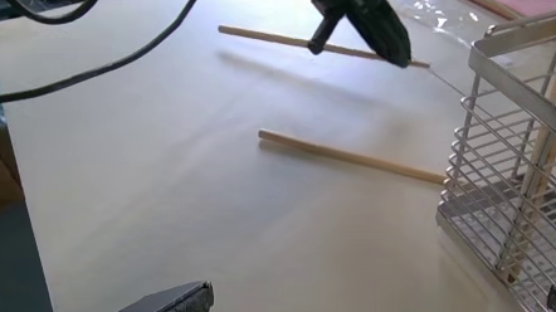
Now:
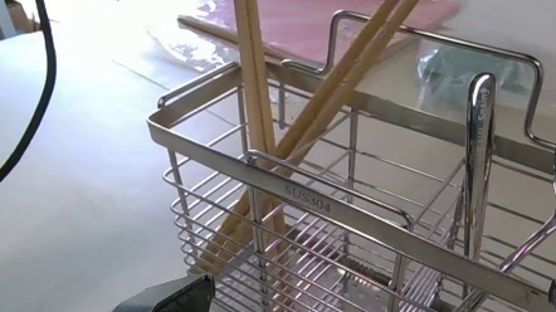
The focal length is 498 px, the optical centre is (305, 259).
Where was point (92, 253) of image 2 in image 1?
[300, 191]
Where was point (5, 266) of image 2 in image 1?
[223, 187]
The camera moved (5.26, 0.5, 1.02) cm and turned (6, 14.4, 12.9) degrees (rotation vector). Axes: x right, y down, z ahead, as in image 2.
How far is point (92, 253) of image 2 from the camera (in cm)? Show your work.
Match in image 1: (300, 191)
Lens distortion: small
Without the rotation = (300, 191) rotated by (-6, -14.4, -12.9) degrees = (164, 259)
Parallax in x = 164 − 92 = 72 px
Pixels from centre = 164 − 305 = -141 px
Depth = (focal length × move right − pixels from centre × move ahead) ÷ parallax = (498 × 5.26 − (-141) × 1.02) ÷ 72 = (2619.48 − (-143.82)) ÷ 72 = 2763.3 ÷ 72 = 38.4 cm
